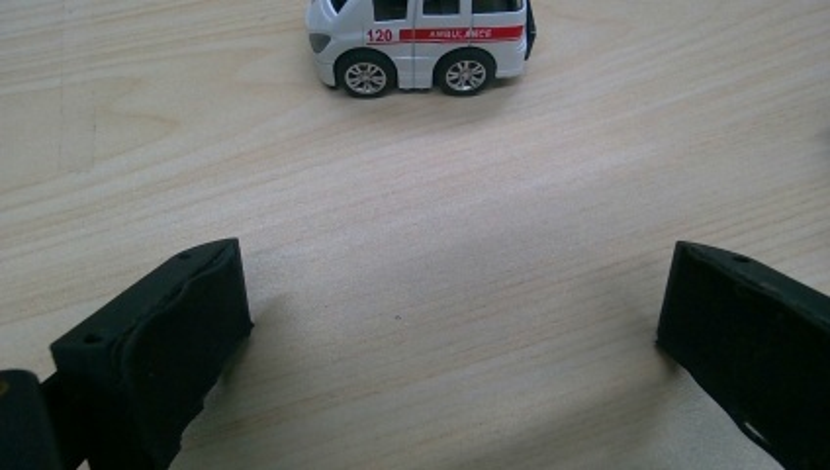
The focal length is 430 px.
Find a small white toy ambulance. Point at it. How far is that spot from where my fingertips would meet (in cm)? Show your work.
Where the fingertips would meet: at (451, 263), depth ≈ 11.4 cm
Small white toy ambulance: at (410, 44), depth ≈ 11.2 cm
Forward = object depth - fingertip depth = 11.2 - 11.4 = -0.2 cm
Right of the fingertips ≈ -1.1 cm
Down from the fingertips ≈ -5.8 cm
Total distance = √(forward² + right² + down²) = √((-0.2)² + (-1.1)² + (-5.8)²) = 5.9 cm
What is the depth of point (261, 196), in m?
0.112
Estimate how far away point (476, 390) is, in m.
0.090
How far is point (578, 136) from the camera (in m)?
0.120
